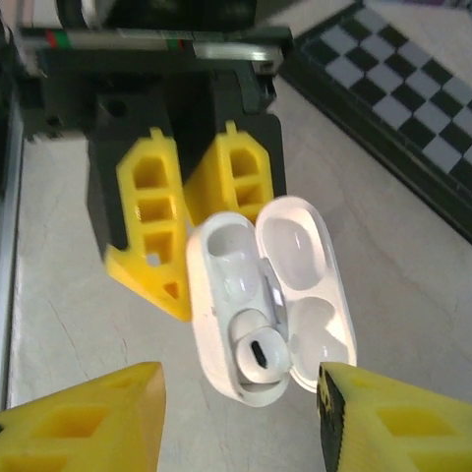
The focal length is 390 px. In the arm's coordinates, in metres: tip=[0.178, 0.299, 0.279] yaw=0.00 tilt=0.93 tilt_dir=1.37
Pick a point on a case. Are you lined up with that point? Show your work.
Case: pixel (231, 296)
Spot straight below the gripper: (224, 389)
Gap right in the image: about 0.001 m
Gap up in the image: about 0.026 m
Image right, in the arm's axes = (cos(yaw), sin(yaw)) = (cos(0.00), sin(0.00)) = (1.000, 0.000)
Image up, in the arm's axes = (-sin(yaw), cos(yaw)) = (0.000, 1.000)
Move = gap right * image right + gap up * image up = 0.001 * (1.000, 0.000) + 0.026 * (0.000, 1.000) = (0.001, 0.026) m
Target = tip + move = (0.178, 0.299) + (0.001, 0.026) = (0.179, 0.325) m
Length of the move = sqrt(0.001^2 + 0.026^2) = 0.026 m
Lined up (within 0.02 m)? 0.026 >= 0.02, so no
